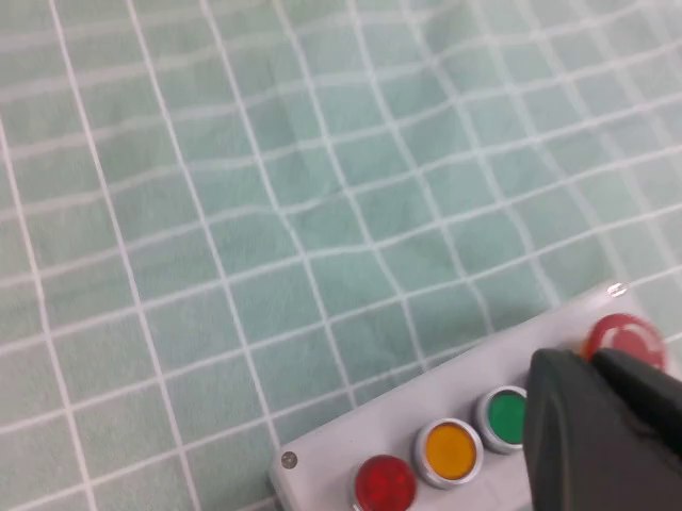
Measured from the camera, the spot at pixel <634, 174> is 17.6 inches away.
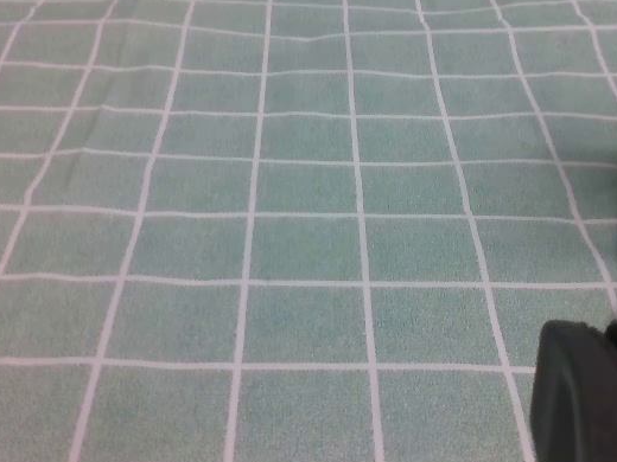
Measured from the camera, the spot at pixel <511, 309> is 11.0 inches away.
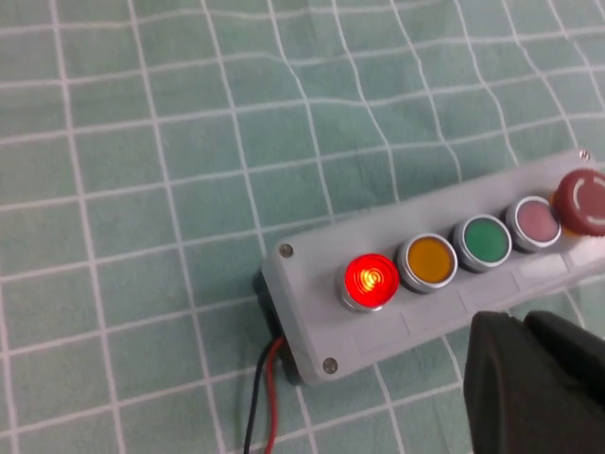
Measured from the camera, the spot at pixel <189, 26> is 14.9 inches away.
